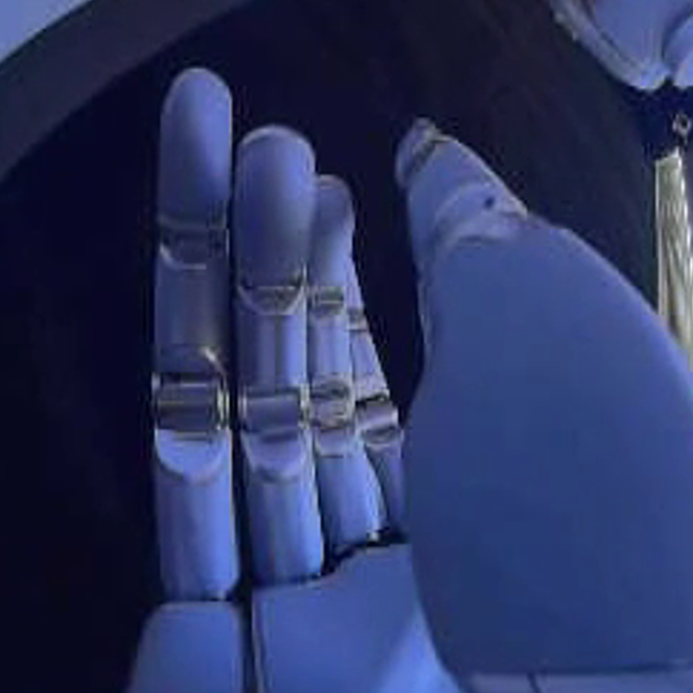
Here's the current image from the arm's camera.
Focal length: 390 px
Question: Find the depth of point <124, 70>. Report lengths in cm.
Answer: 26.5 cm

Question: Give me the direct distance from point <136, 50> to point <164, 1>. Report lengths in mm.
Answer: 39 mm

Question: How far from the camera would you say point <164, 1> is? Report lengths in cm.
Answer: 24.1 cm

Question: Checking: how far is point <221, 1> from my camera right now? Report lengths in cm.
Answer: 30.1 cm

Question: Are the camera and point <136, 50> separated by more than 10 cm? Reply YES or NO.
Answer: YES

